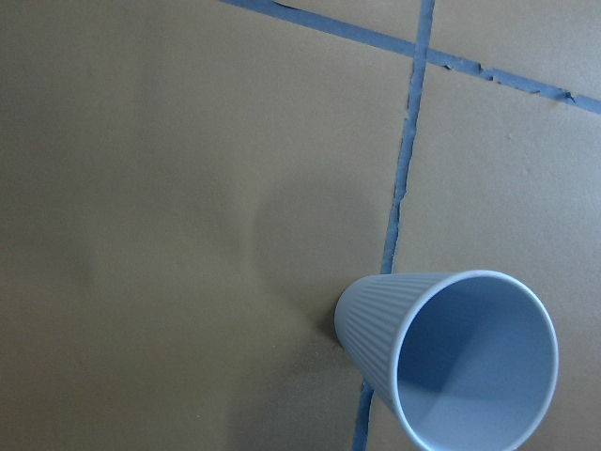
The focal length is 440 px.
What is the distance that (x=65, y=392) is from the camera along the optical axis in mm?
240

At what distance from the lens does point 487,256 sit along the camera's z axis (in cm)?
31.1

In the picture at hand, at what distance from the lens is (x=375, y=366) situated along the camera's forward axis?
19.5 cm

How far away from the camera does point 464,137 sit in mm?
305

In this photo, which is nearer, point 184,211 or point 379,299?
point 379,299

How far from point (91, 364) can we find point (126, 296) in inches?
1.63

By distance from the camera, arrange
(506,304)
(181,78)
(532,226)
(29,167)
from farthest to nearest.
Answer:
(532,226) > (181,78) > (29,167) > (506,304)

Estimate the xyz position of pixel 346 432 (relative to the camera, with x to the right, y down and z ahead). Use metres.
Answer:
(0.029, 0.132, 0.283)

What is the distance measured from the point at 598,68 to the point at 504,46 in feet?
0.29

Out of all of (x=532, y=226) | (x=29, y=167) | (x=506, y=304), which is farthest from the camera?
(x=532, y=226)

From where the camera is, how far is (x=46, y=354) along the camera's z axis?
237mm

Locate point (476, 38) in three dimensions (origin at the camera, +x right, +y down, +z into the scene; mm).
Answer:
(124, -133, 308)

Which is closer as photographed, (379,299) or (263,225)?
(379,299)

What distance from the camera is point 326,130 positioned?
0.28m

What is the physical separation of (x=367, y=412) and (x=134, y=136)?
0.736 feet

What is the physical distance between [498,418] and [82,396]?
217 millimetres

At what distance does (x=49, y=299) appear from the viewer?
237 mm

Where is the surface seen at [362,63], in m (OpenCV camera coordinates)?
(0.040, -0.107, 0.285)

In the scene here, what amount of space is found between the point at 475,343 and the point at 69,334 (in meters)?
0.22

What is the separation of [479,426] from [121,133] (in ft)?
0.79

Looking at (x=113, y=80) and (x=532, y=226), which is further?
(x=532, y=226)

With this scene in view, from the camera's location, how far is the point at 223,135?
0.858 ft

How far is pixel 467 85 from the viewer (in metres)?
0.31
